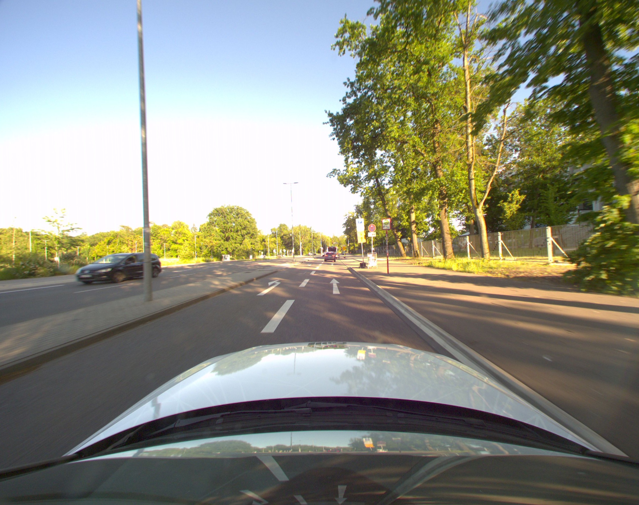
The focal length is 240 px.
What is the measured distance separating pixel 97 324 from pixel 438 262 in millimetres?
16020

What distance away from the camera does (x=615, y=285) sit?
584cm

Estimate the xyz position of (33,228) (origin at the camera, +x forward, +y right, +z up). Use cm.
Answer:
(2133, -2593, 202)

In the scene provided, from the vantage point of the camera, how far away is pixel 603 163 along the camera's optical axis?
6.35 meters

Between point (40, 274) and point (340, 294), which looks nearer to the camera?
point (340, 294)

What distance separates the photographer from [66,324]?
467cm

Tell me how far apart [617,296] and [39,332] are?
1179 centimetres

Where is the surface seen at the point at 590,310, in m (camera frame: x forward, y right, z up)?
(4.52, 5.05, -1.10)

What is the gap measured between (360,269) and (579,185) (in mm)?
11404

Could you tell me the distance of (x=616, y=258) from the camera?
5.94 meters

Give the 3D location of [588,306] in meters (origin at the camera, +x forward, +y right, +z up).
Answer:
(4.81, 5.32, -1.09)

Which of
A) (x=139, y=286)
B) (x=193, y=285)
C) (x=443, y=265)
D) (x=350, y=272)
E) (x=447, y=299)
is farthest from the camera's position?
(x=350, y=272)

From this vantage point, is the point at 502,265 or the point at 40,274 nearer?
the point at 502,265

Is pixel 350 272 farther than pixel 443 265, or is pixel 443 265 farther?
pixel 350 272

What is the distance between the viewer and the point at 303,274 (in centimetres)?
1623

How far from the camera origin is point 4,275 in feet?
57.8

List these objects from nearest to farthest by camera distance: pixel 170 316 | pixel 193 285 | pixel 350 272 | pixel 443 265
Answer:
pixel 170 316, pixel 193 285, pixel 443 265, pixel 350 272

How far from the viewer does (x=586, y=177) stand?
21.2 ft

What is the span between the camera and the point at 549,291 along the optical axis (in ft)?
20.8

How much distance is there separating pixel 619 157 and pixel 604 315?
4.32 m

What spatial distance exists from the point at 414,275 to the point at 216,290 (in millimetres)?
8917

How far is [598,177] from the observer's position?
20.5ft

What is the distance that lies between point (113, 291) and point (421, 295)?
37.6 ft
